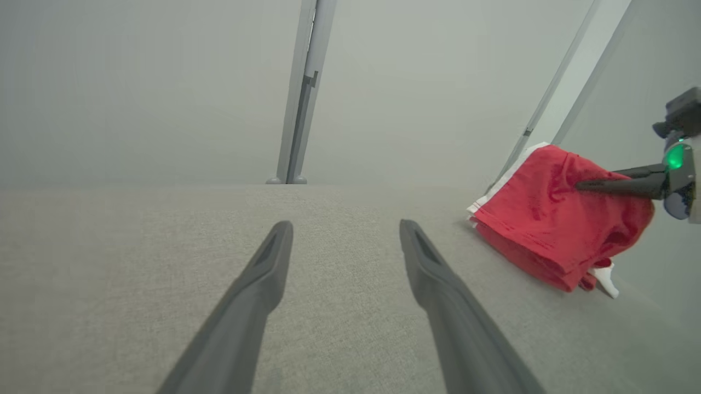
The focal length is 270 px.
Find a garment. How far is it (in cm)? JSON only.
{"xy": [547, 224], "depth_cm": 33.4}
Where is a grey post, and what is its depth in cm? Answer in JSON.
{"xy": [302, 93], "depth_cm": 61.8}
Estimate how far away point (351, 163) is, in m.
0.788
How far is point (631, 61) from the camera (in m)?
0.893
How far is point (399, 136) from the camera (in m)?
0.820
